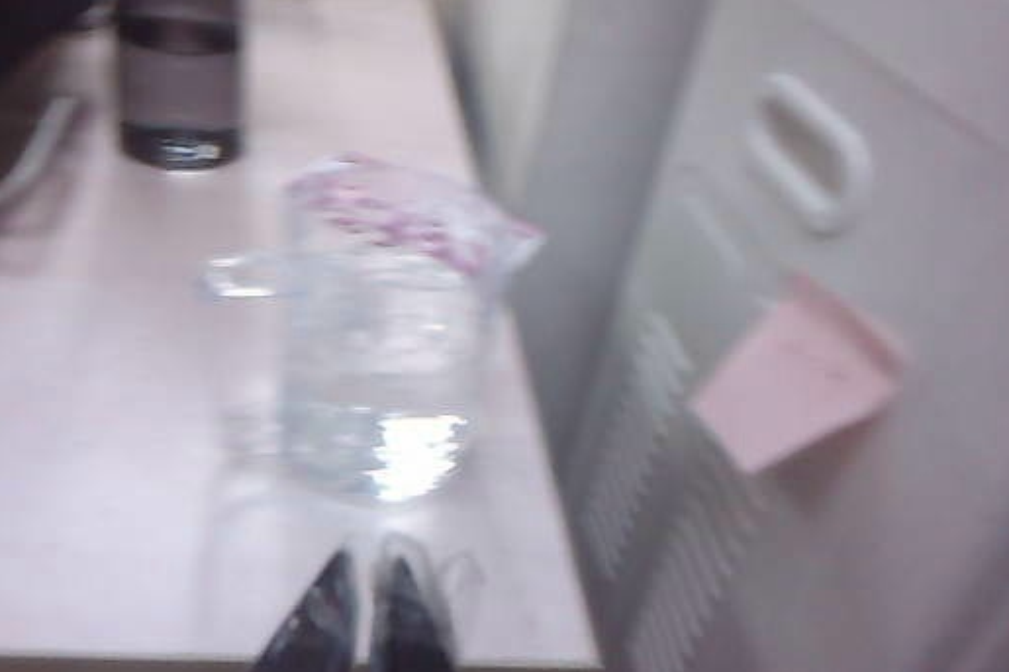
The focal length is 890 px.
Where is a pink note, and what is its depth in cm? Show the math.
Position in the image: (794, 369)
Opposite edges: (727, 454), (862, 320)
Size in the image = sqrt((862 - 727)**2 + (454 - 320)**2) = 190 px
Physical size ~ 7.3 cm
Depth = focal length * physical size / size in the image = 890 * 7.3 / 190 = 34.2 cm
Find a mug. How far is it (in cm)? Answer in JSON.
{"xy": [383, 332], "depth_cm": 27.4}
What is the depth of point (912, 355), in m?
0.304
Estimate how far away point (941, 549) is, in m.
0.284
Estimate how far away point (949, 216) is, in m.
0.290
